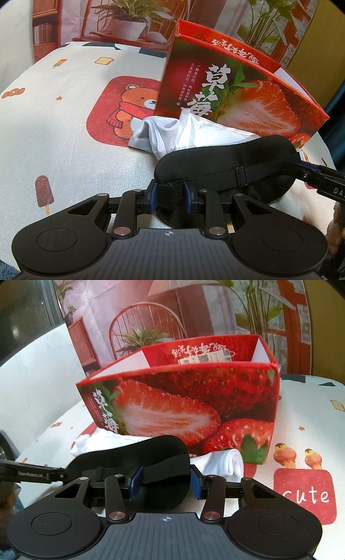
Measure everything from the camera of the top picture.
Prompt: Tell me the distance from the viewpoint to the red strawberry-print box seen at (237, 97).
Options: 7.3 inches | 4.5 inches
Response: 7.3 inches

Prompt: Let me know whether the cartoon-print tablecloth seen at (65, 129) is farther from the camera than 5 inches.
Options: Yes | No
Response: Yes

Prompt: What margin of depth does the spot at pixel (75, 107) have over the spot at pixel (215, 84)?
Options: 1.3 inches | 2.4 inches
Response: 1.3 inches

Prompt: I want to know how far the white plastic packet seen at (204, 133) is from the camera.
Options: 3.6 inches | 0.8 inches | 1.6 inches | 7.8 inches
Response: 7.8 inches

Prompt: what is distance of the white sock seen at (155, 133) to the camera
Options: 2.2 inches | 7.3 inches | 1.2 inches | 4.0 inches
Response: 7.3 inches

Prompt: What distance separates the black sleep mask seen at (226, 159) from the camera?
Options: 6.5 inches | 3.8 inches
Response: 6.5 inches

